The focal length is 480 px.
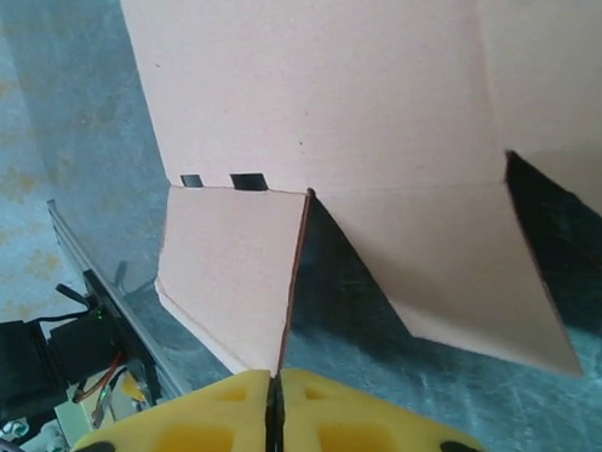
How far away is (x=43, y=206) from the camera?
2.302ft

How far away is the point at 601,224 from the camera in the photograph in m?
0.082

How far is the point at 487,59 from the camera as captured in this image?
0.080 m

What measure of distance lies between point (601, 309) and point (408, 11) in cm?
6.3

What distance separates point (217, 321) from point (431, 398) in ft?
0.204

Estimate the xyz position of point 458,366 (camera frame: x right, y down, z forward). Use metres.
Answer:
(0.039, 0.035, 0.120)

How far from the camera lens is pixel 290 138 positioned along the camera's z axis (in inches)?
4.52

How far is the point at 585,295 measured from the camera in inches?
3.48

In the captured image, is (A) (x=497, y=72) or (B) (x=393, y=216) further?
(B) (x=393, y=216)

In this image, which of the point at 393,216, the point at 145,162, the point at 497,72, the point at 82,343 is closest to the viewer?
the point at 497,72

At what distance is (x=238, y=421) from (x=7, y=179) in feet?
2.382

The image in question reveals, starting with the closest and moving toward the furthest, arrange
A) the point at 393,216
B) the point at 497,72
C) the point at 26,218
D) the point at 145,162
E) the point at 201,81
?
the point at 497,72, the point at 393,216, the point at 201,81, the point at 145,162, the point at 26,218

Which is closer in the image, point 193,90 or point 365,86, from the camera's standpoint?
point 365,86

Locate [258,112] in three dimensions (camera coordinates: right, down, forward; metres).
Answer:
(-0.011, -0.030, 0.122)

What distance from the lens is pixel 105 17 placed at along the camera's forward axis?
0.242m

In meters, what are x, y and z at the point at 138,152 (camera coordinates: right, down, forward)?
(-0.094, -0.043, 0.268)

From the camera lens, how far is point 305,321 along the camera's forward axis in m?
0.175

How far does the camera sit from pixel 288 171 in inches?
4.66

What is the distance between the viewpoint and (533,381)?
10.4cm

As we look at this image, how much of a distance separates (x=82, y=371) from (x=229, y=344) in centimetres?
41.6

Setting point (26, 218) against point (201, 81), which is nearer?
point (201, 81)

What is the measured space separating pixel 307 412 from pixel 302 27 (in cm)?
7.8

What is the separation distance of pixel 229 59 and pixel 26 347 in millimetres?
425
